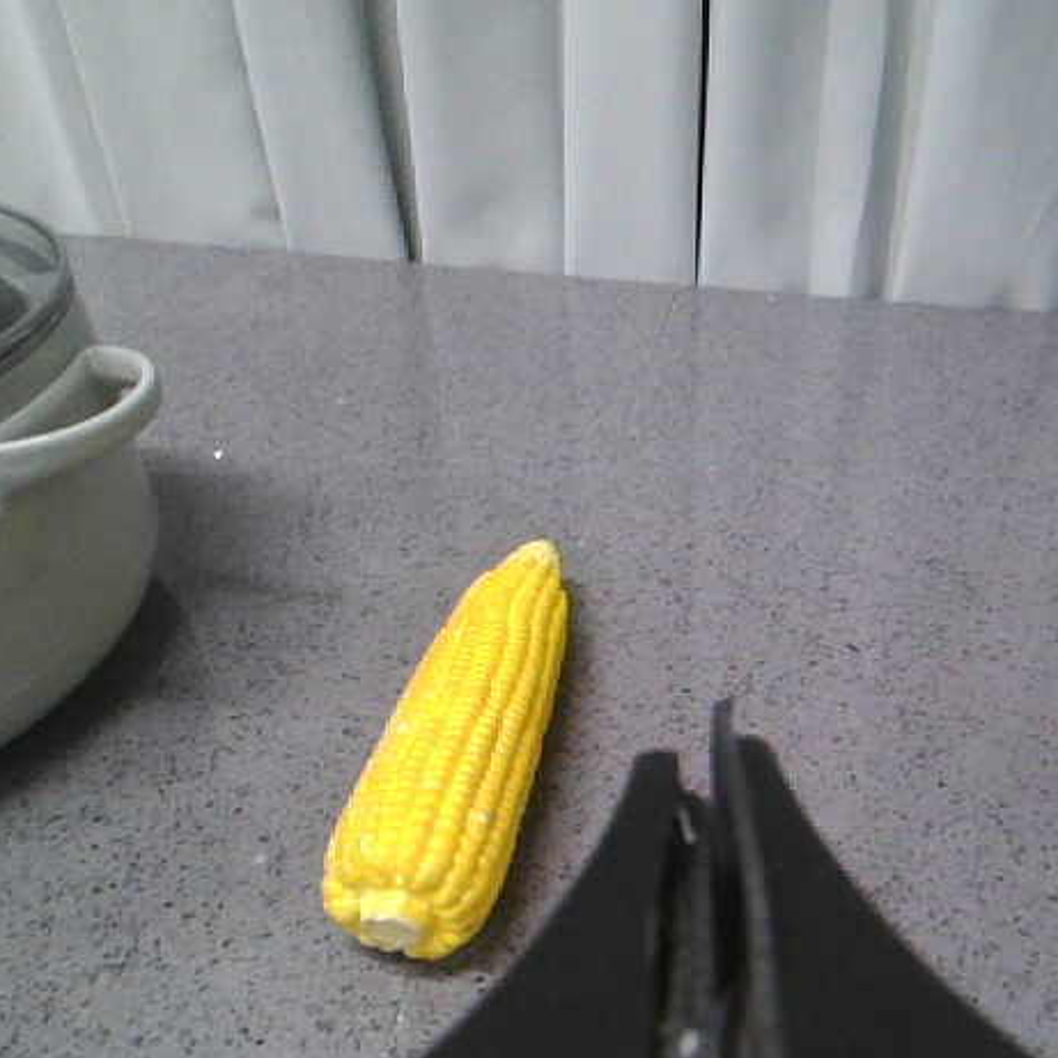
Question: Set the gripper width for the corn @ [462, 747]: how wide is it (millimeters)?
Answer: 49

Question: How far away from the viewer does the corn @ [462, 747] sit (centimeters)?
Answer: 34.2

